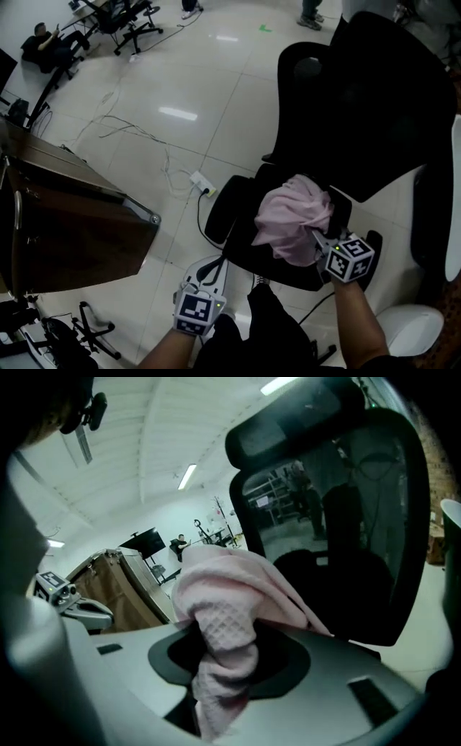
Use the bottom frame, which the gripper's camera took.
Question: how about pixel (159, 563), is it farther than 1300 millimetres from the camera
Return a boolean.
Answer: true

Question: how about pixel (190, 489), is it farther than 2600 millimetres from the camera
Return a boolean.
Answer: true

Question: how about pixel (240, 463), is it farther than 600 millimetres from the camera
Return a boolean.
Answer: false

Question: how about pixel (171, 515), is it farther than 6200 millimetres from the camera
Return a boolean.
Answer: false

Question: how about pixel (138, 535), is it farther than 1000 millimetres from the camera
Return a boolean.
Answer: true

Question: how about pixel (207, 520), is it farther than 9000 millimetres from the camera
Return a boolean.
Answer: false

